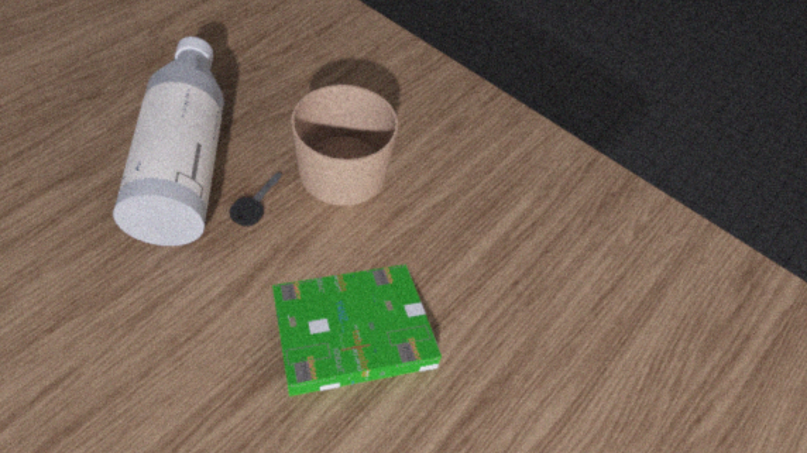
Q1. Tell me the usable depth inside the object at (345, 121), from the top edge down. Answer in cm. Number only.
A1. 5.2

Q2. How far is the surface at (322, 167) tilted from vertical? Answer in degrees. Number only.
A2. 4

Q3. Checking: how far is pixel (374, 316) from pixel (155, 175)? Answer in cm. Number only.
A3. 17.7

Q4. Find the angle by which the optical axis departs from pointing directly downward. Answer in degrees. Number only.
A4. 37

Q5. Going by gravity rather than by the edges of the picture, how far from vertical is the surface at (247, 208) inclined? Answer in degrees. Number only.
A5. 89

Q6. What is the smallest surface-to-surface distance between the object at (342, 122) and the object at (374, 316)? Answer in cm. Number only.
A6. 6.2

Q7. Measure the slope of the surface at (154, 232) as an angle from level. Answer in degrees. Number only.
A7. 90

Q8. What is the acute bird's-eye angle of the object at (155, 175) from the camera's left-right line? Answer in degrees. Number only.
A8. 87

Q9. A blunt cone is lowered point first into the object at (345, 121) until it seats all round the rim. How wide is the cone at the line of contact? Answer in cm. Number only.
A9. 7.7

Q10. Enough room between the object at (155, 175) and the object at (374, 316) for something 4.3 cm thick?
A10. Yep.

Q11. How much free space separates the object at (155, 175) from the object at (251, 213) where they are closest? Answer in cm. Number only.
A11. 1.9

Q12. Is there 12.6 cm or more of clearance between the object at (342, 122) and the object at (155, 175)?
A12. Nope.

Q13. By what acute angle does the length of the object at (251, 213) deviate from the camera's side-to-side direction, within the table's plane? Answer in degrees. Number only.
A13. 62

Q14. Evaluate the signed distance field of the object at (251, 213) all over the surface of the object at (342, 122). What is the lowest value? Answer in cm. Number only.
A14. 1.4

